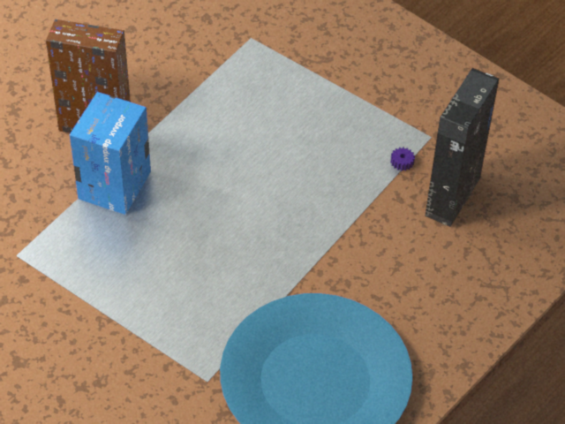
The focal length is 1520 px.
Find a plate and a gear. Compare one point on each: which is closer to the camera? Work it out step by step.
Plate: at (315, 364), depth ≈ 172.0 cm
Gear: at (403, 159), depth ≈ 190.0 cm
Compare the depths: 172.0 < 190.0
Answer: plate
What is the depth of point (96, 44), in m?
1.803
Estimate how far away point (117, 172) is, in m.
1.790
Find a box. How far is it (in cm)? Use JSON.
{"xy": [461, 146], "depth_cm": 173.5}
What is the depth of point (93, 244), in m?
1.823
